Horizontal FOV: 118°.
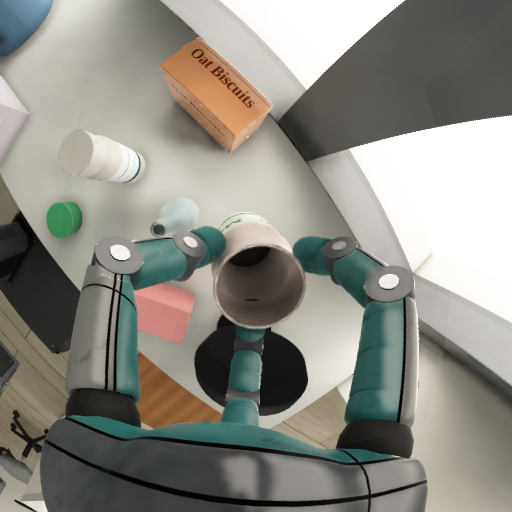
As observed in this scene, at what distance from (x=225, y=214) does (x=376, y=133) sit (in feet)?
0.681

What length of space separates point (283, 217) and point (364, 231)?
18.5 cm

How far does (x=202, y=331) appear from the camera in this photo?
35.8cm

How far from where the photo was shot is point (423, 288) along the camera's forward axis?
41.5 centimetres

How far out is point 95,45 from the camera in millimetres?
222

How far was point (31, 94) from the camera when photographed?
8.61 inches

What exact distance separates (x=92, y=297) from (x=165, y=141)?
288 millimetres

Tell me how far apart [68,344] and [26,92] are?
93.4 cm

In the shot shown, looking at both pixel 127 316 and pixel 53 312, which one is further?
pixel 53 312

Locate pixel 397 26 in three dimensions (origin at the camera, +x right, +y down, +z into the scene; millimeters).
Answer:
(84, -136, 85)

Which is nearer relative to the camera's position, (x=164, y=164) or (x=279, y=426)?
(x=164, y=164)

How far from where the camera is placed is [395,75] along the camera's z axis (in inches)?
4.72

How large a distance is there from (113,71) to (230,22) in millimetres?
219

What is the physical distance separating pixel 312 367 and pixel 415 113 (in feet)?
1.346

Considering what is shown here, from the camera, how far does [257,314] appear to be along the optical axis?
0.423 ft

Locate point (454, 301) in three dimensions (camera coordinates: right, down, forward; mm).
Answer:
(351, 80, 337)

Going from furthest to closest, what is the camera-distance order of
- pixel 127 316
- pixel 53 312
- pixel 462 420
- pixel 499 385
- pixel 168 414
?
1. pixel 53 312
2. pixel 168 414
3. pixel 462 420
4. pixel 499 385
5. pixel 127 316

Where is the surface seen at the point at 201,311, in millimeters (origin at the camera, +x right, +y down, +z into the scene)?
(-79, 80, 350)

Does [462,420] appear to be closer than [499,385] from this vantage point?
No

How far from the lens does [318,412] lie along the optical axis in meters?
1.352

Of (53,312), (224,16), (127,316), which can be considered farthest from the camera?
(53,312)

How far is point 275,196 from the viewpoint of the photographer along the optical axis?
0.326m

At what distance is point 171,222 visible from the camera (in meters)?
0.174
